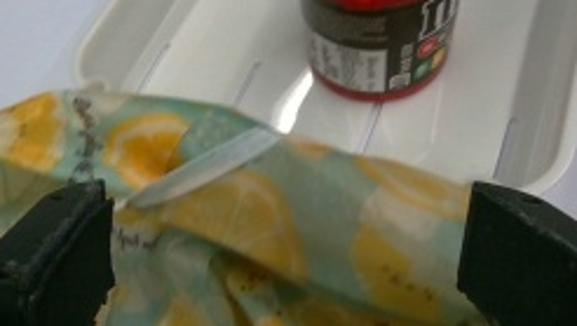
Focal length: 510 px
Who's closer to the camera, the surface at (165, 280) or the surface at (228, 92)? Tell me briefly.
Should be the surface at (165, 280).
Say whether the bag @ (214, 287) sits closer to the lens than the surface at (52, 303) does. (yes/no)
no
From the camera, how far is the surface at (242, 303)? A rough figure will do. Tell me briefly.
Maybe 166 mm.
